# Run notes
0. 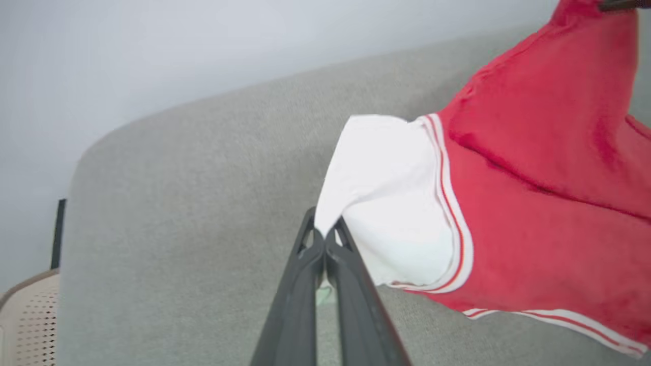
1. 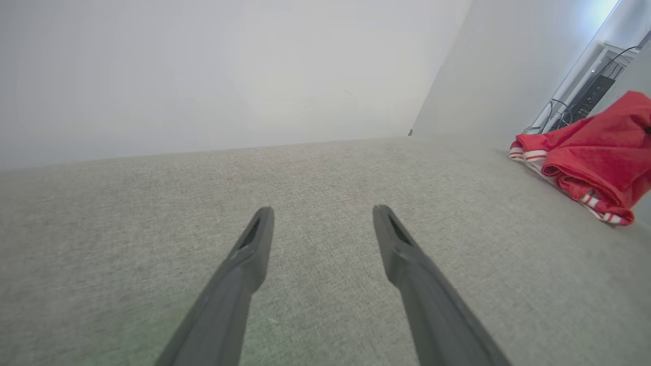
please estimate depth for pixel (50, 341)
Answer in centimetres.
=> 9.7
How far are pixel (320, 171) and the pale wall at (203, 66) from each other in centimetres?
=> 21.4
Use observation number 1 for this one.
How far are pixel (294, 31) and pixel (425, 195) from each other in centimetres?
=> 27.6
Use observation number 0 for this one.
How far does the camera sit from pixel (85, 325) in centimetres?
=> 24.2
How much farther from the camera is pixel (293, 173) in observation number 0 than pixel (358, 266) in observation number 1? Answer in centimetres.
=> 14.2
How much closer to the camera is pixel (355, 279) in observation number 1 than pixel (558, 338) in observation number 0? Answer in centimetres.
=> 6.2
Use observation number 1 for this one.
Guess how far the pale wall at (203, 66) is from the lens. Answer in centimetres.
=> 31.2
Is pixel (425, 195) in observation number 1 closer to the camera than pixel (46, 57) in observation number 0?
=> Yes
